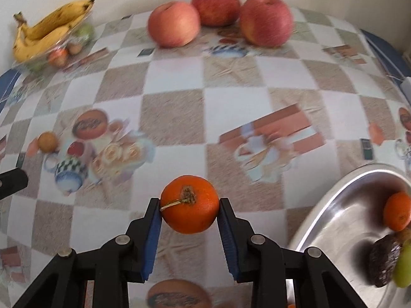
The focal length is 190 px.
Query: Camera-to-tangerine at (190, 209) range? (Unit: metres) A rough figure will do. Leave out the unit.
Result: 0.10
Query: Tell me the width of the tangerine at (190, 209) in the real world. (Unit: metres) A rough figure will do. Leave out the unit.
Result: 0.03
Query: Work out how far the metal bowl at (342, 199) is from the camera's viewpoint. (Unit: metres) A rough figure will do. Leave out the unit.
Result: 0.12
